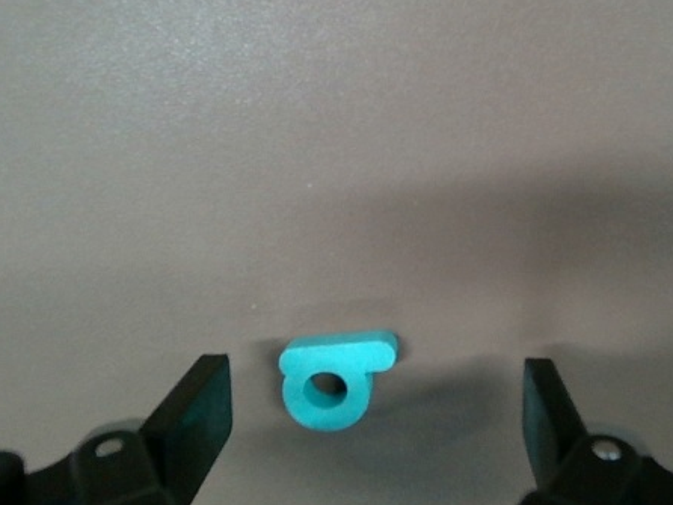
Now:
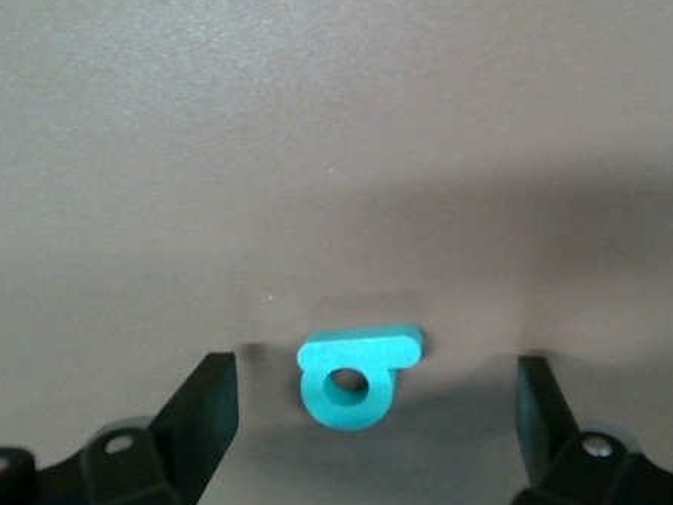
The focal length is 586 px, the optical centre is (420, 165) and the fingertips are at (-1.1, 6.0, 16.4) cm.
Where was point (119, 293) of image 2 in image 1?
[109, 303]
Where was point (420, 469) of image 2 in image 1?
[397, 467]
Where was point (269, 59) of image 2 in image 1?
[250, 81]
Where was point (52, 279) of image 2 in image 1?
[43, 291]
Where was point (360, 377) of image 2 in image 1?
[339, 380]
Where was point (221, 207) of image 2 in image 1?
[206, 221]
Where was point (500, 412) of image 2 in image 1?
[472, 411]
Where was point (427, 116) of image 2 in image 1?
[401, 134]
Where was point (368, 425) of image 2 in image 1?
[347, 426]
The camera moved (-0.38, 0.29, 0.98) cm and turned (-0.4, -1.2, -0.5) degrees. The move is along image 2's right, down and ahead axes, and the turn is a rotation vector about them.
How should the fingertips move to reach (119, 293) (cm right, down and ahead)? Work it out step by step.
In image 1: (109, 303)
Lens distortion: small
With the camera's turn undone = (109, 303) rotated by (0.4, 1.2, 0.5) degrees = (124, 295)
Parallax in x = 124 − 119 = 5 px, too small to triangulate
Depth ≈ 16.0 cm
Right of the camera = (x − centre x) × depth ÷ focal length = (119 − 420) × 16.0 ÷ 586 = -8.2 cm
Down from the camera = (y − centre y) × depth ÷ focal length = (293 − 165) × 16.0 ÷ 586 = 3.5 cm
Offset = (right, down, depth) − fingertips = (-8.2, 3.5, 16.0) − (-1.1, 6.0, 16.4) = (-7.1, -2.5, -0.4) cm
Between the fingers? no
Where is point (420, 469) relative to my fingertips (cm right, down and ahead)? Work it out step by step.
In image 1: (397, 467)
Lens distortion: small
With the camera's turn undone = (397, 467) rotated by (0.4, 1.2, 0.5) degrees = (407, 461)
Parallax in x = 407 − 420 = -13 px
Pixels from centre = 407 − 420 = -13 px
Depth = (focal length × move right − pixels from centre × move ahead) ÷ parallax = (586 × (-0.38) − (-13) × 0.98) ÷ (-13) = (-222.68 − (-12.74)) ÷ (-13) = -209.94 ÷ (-13) = 16.1 cm
Right of the camera = (x − centre x) × depth ÷ focal length = (420 − 420) × 16.1 ÷ 586 = 0.0 cm
Down from the camera = (y − centre y) × depth ÷ focal length = (469 − 165) × 16.1 ÷ 586 = 8.4 cm
Offset = (right, down, depth) − fingertips = (0.0, 8.4, 16.1) − (-1.1, 6.0, 16.4) = (1.1, 2.4, -0.3) cm
Between the fingers? no
